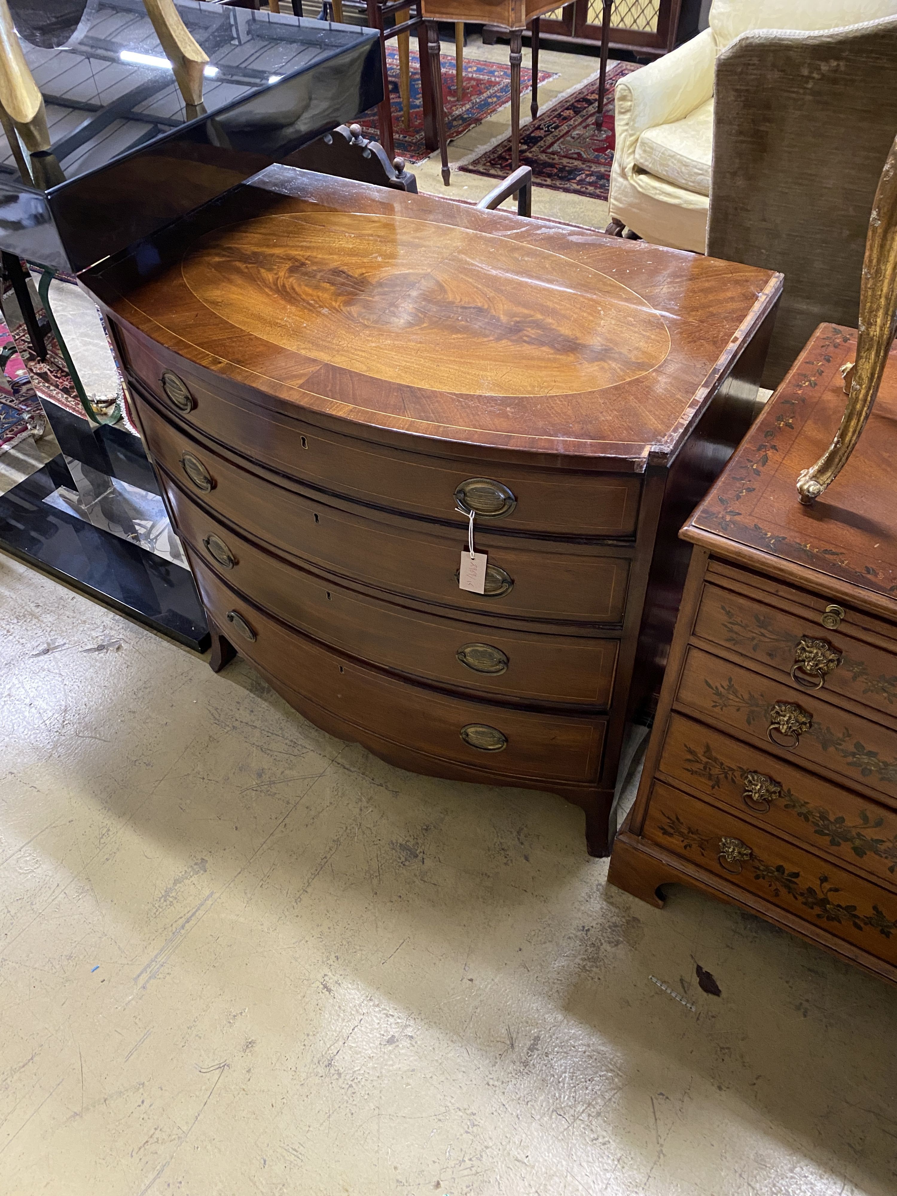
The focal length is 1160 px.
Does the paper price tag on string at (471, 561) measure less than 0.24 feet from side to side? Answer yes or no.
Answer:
yes
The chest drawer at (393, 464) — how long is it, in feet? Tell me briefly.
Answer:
2.7 feet, roughly.
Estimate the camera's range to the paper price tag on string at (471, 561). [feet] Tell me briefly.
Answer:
It's roughly 6.1 feet from the lens.
